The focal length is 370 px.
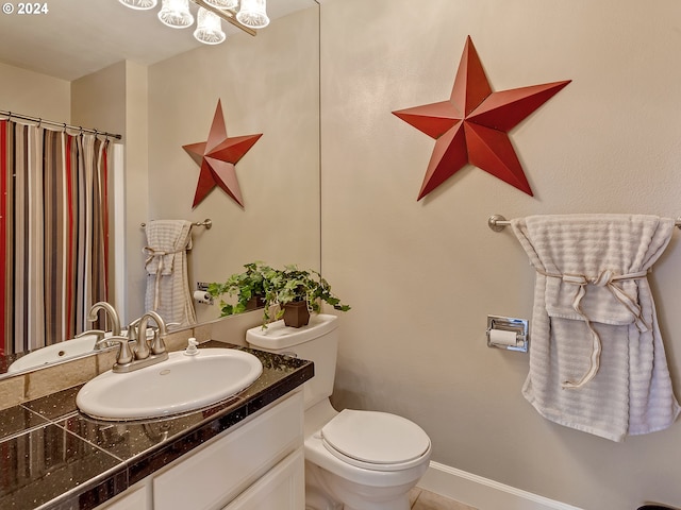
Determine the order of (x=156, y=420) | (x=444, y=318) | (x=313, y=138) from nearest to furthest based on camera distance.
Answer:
(x=156, y=420)
(x=444, y=318)
(x=313, y=138)

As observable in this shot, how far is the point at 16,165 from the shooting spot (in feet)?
3.24

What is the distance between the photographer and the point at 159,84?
1.40m

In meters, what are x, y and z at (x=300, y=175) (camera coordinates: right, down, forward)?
(-0.22, -0.44, 2.04)

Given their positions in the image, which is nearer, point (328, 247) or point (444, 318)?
point (444, 318)

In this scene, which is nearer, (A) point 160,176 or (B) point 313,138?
(A) point 160,176

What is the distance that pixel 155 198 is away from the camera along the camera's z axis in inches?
54.3

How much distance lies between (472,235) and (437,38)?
3.00 ft

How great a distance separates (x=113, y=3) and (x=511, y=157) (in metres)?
1.56

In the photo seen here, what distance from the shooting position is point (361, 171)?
6.30 ft

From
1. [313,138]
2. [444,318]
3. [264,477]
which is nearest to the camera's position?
[264,477]

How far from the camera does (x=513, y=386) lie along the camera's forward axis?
161 cm

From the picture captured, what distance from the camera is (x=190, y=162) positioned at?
154 centimetres

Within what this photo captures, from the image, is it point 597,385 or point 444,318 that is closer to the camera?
point 597,385

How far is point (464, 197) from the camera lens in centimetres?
167

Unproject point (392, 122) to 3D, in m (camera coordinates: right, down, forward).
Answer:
(0.25, -0.65, 1.82)

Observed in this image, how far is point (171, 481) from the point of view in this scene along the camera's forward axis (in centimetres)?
82

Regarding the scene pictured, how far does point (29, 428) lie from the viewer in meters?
0.87

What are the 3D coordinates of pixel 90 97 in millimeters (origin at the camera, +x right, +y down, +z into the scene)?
(-779, -494, 1153)

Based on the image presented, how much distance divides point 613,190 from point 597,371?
0.68 metres

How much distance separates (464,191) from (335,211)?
68 cm

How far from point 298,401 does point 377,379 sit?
0.81 metres

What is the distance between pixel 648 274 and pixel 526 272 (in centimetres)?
40
